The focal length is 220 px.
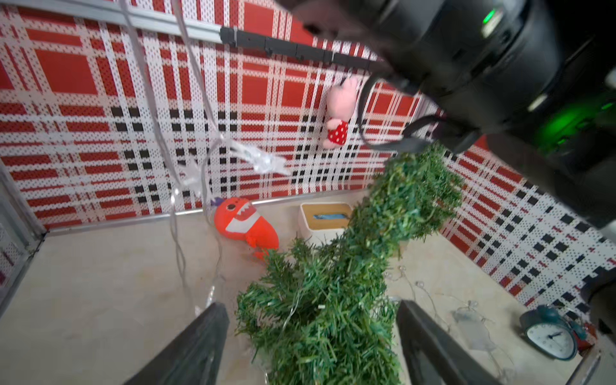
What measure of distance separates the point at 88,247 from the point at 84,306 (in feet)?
0.503

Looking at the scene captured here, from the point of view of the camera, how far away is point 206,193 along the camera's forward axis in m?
0.684

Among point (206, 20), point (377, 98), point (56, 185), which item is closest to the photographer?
point (206, 20)

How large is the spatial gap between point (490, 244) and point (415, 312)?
0.881m

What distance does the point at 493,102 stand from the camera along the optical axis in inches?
4.10

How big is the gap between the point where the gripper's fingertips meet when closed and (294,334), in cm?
12.7

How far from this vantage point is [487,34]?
8.2 centimetres

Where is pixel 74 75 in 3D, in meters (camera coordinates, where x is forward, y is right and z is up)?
(0.423, -0.464, 0.210)

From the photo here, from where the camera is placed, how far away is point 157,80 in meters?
0.486

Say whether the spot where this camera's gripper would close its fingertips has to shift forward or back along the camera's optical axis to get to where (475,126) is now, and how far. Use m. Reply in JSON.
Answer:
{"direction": "forward", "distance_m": 0.037}

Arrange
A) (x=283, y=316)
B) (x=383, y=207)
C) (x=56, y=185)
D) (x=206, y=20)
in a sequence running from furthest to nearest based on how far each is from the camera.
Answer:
1. (x=56, y=185)
2. (x=206, y=20)
3. (x=283, y=316)
4. (x=383, y=207)

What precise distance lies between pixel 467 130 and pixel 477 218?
0.803m

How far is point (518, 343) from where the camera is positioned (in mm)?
520

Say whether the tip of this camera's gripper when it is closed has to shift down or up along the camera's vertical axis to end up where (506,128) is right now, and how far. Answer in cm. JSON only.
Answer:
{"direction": "up", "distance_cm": 8.2}

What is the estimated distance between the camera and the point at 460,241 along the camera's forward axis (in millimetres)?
828

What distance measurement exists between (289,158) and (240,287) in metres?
0.431

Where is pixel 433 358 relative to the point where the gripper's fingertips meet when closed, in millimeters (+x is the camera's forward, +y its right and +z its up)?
(-26, 39, 0)

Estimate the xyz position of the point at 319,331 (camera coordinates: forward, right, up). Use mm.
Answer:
(197, 8, -120)

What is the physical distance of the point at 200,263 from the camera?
0.530 meters

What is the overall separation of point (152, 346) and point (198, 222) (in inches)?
11.89

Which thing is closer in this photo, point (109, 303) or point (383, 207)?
point (383, 207)

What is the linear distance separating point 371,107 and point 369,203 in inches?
28.30

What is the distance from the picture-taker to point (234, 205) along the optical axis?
57.4cm

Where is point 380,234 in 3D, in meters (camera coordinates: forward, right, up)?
(0.156, 0.049, -0.030)

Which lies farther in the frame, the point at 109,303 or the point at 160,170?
the point at 160,170

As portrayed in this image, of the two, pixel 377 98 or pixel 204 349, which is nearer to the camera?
pixel 204 349

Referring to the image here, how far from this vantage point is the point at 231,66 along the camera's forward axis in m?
0.535
